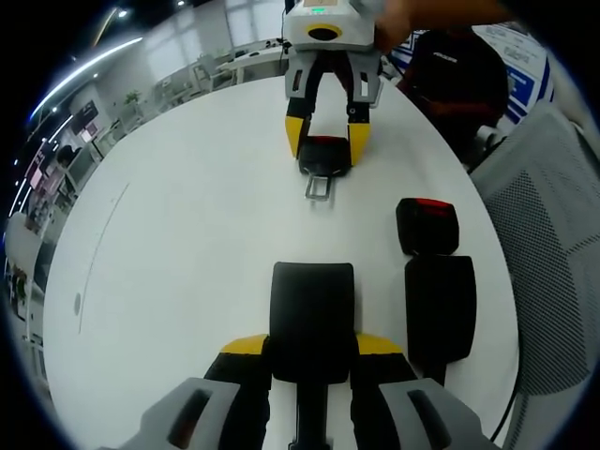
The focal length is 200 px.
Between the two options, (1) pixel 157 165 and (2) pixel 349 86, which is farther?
(1) pixel 157 165

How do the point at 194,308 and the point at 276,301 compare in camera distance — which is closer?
the point at 276,301

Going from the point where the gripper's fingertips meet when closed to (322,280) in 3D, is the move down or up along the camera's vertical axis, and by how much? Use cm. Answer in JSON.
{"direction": "up", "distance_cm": 3.5}

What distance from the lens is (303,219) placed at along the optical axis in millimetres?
173

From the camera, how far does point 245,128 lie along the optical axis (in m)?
0.267

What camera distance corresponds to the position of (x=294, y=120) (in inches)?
7.23

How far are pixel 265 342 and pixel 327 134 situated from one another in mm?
247

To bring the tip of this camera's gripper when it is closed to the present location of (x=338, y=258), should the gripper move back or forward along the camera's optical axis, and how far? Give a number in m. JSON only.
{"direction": "forward", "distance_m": 0.037}

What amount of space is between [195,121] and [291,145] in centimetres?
29.9

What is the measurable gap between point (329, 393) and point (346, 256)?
10.4 cm

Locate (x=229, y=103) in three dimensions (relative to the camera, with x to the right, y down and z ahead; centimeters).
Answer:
(-18.0, -30.6, 35.0)

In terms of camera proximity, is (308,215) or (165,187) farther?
(165,187)

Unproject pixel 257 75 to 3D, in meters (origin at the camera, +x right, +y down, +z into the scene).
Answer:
(-0.646, -2.068, 1.839)

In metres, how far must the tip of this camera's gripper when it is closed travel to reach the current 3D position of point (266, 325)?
0.037

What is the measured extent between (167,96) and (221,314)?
4.094 meters

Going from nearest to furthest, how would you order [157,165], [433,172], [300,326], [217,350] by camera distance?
[300,326] < [217,350] < [433,172] < [157,165]

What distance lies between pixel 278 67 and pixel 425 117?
157.1 centimetres

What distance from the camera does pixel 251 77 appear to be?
184.4cm

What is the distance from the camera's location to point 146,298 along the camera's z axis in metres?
0.140

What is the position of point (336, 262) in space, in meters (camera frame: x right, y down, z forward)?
(0.022, 0.019, 0.151)

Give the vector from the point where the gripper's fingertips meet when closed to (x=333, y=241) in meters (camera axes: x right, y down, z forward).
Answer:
(0.017, -0.056, 0.045)

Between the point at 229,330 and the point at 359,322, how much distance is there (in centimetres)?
9.6

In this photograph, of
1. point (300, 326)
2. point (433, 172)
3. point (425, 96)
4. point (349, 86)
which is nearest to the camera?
point (300, 326)

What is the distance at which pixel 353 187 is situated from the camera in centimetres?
18.8

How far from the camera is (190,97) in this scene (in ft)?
7.619

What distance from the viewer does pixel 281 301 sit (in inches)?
4.08

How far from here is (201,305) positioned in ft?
0.454
